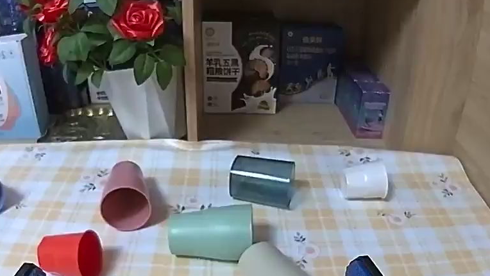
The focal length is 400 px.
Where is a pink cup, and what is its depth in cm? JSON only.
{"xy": [126, 207], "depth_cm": 59.3}
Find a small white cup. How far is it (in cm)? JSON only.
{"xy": [364, 180], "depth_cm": 57.9}
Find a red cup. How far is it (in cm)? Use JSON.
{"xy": [72, 256], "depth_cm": 44.6}
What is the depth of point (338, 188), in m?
0.638
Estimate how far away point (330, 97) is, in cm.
97.8
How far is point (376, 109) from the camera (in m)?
0.788
